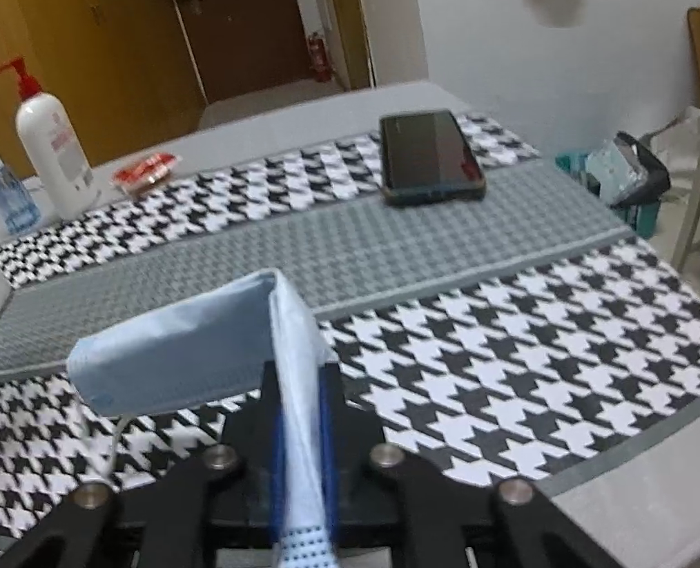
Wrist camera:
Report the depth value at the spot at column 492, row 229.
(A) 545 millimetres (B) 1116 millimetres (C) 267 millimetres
C
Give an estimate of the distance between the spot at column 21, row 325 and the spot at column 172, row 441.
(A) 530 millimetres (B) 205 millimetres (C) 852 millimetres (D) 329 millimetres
B
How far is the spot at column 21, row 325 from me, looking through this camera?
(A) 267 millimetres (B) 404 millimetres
A
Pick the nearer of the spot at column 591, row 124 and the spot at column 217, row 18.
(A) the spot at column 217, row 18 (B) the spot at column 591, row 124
B
